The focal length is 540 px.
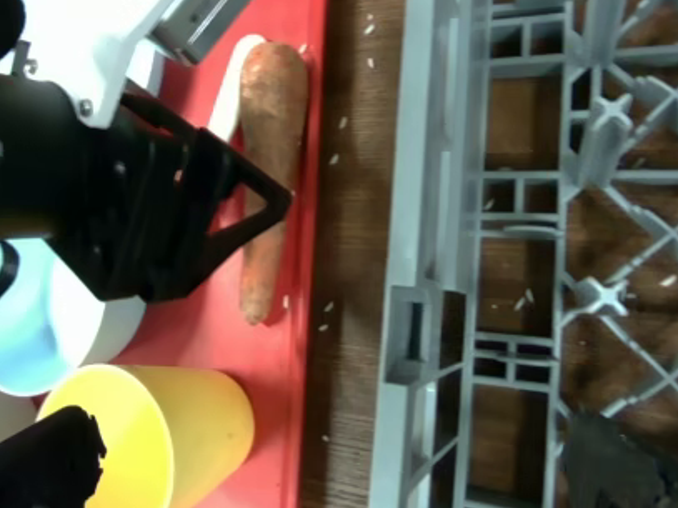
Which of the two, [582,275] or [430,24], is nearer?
[430,24]

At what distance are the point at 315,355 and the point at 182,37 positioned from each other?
0.546ft

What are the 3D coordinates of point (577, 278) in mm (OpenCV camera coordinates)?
(104, 11, 237)

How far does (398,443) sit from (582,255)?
5.05 inches

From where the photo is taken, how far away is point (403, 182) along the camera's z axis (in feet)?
0.554

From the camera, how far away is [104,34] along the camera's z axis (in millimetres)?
167

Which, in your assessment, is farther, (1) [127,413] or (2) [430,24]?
(1) [127,413]

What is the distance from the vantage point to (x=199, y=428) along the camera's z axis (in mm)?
229

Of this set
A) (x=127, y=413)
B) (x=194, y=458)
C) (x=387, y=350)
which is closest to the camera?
(x=387, y=350)

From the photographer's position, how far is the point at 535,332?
0.797 feet

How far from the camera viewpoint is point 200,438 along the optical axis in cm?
22.8

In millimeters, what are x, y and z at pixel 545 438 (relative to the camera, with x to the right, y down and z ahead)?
(89, 79, 235)

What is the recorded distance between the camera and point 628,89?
22.3 cm

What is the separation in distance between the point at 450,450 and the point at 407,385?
8.9 cm

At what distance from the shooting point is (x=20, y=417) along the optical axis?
345mm

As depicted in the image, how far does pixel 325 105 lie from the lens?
292mm

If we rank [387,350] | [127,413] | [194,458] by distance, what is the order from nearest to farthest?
[387,350] < [194,458] < [127,413]

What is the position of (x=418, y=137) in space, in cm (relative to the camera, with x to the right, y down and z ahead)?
(2.5, -3.6, 16.8)

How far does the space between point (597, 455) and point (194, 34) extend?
17.1 centimetres

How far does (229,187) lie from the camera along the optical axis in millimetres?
190

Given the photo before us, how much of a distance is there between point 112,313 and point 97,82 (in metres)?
0.158

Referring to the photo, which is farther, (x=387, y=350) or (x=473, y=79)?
(x=473, y=79)

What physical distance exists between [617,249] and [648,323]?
33 mm
